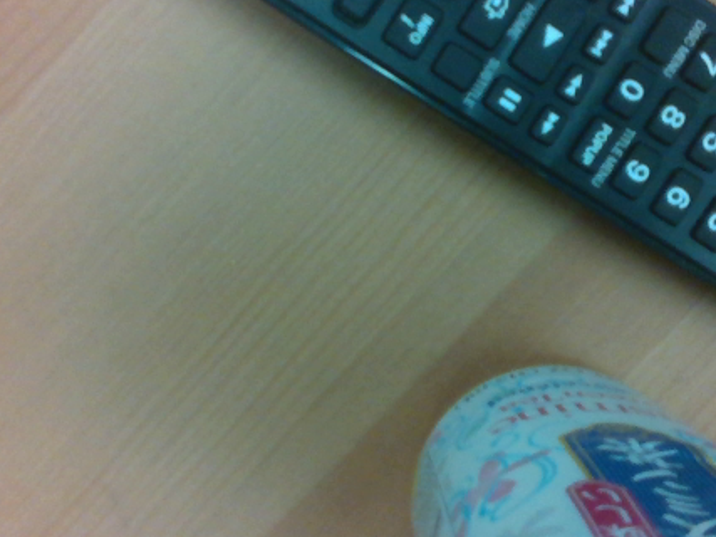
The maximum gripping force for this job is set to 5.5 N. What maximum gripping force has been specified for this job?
5.5 N

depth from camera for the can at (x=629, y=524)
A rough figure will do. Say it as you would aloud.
twelve centimetres

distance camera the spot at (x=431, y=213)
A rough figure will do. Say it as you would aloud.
twenty centimetres

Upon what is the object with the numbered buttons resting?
On a wooden surface

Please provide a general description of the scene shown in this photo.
The photo looks down at a light wooden surface with visible grain. A black remote control with white markings enters from the upper right, and a rounded, pale container with blue and red decoration lies partly in view at the lower right. The image is slightly blurry, and much of the surface is bare.

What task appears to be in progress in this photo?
No specific task is evident, as the objects are simply resting on the surface.

